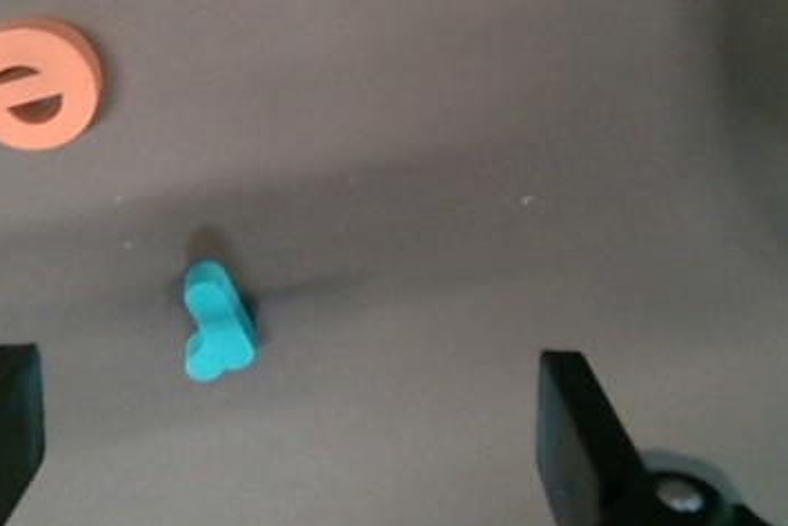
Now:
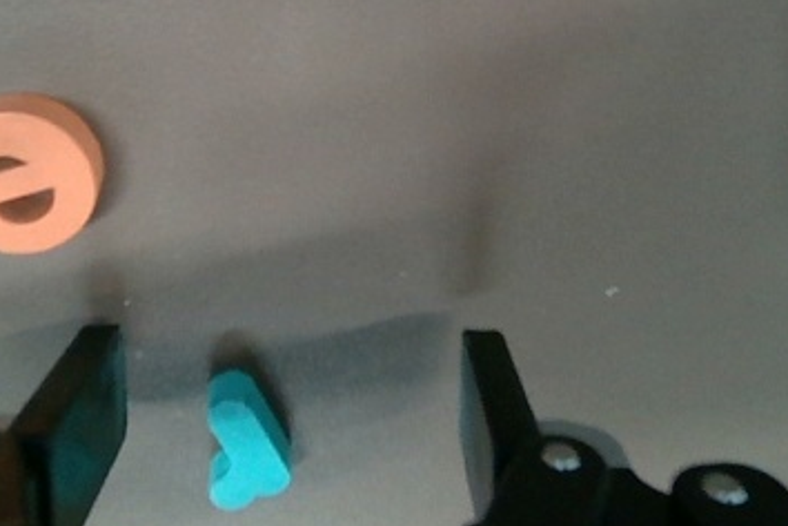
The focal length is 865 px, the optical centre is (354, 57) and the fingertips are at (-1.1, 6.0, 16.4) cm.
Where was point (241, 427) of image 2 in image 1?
[213, 311]
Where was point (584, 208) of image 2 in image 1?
[505, 130]
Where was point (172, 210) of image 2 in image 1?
[160, 121]
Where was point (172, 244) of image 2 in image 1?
[158, 148]
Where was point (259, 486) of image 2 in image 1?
[227, 361]
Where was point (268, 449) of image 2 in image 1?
[237, 330]
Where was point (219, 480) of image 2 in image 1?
[193, 355]
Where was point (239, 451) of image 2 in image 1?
[211, 331]
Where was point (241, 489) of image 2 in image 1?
[212, 363]
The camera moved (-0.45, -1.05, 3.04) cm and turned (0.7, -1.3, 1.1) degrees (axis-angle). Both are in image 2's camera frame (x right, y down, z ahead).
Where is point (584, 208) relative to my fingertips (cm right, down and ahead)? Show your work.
Match in image 1: (505, 130)
Lens distortion: small
With the camera's turn undone = (505, 130) rotated by (-0.7, 1.3, -1.1) degrees = (527, 138)
Parallax in y = 138 - 208 = -70 px
Pixels from centre = 138 - 57 = 81 px
Depth = (focal length * move down - pixels from centre * move ahead) / parallax = (865 * (-1.05) - 81 * 3.04) / (-70) = (-908.25 - 246.24) / (-70) = -1154.49 / (-70) = 16.5 cm
Right of the camera = (x - centre x) * depth / focal length = (584 - 354) * 16.5 / 865 = 4.4 cm
Down from the camera = (y - centre y) * depth / focal length = (208 - 57) * 16.5 / 865 = 2.9 cm
From the fingertips = (right, down, depth) - fingertips = (4.4, 2.9, 16.5) - (-1.1, 6.0, 16.4) = (5.5, -3.1, 0.1) cm
If I closed now, would that point be between the fingertips? no
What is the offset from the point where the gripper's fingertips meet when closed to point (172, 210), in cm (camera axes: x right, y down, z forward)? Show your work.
Match in image 1: (160, 121)
Lens distortion: small
With the camera's turn undone = (160, 121) rotated by (-0.7, 1.3, -1.1) degrees = (182, 135)
Parallax in y = 135 - 210 = -75 px
Pixels from centre = 135 - 57 = 78 px
Depth = (focal length * move down - pixels from centre * move ahead) / parallax = (865 * (-1.05) - 78 * 3.04) / (-75) = (-908.25 - 237.12) / (-75) = -1145.37 / (-75) = 15.3 cm
Right of the camera = (x - centre x) * depth / focal length = (172 - 354) * 15.3 / 865 = -3.2 cm
Down from the camera = (y - centre y) * depth / focal length = (210 - 57) * 15.3 / 865 = 2.7 cm
From the fingertips = (right, down, depth) - fingertips = (-3.2, 2.7, 15.3) - (-1.1, 6.0, 16.4) = (-2.1, -3.3, -1.1) cm
If I closed now, would that point be between the fingertips? no
